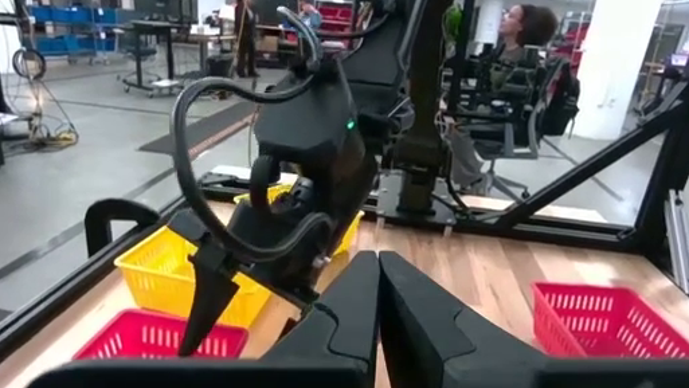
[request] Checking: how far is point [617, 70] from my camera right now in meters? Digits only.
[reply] 4.41
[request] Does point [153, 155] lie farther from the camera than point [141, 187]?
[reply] Yes
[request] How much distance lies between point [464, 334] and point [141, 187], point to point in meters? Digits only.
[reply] 3.18
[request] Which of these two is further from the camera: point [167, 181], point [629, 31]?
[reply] point [629, 31]
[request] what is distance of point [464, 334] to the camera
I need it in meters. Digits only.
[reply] 0.06
